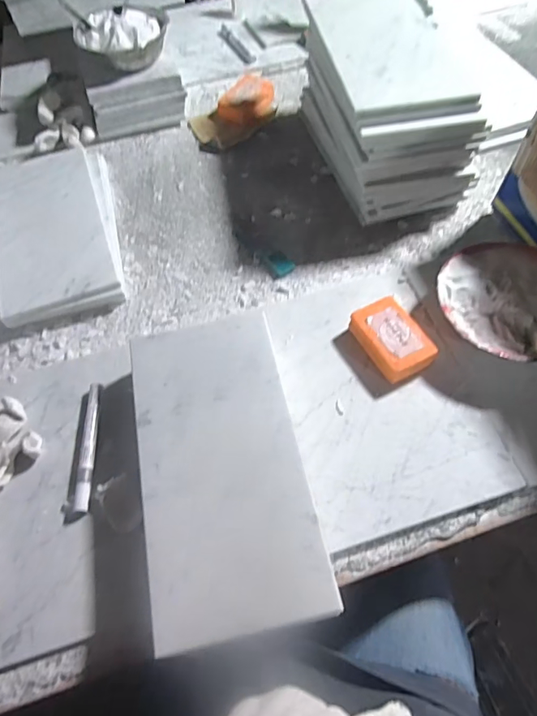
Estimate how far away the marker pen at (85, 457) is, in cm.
51.4
